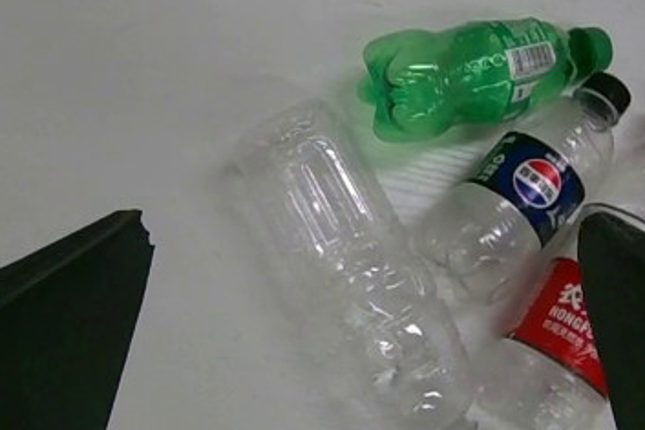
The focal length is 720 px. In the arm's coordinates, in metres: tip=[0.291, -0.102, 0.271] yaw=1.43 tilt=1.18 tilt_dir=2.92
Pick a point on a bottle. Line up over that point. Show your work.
Bottle: pixel (479, 72)
Where the gripper would land: (290, 305)
Error right in the image ≈ 0.093 m
Error up in the image ≈ 0.118 m
Image right, in the arm's axes = (cos(yaw), sin(yaw)) = (cos(1.43), sin(1.43)) = (0.140, 0.990)
Image up, in the arm's axes = (-sin(yaw), cos(yaw)) = (-0.990, 0.140)
Move = error right × image right + error up × image up = 0.093 × (0.140, 0.990) + 0.118 × (-0.990, 0.140) = (-0.104, 0.109) m
New position = tip + move = (0.291, -0.102) + (-0.104, 0.109) = (0.187, 0.007) m
Distance to move = √((-0.104)² + 0.109²) = 0.151 m
Already lined up (within 0.02 m)? 0.151 ≥ 0.02, so no
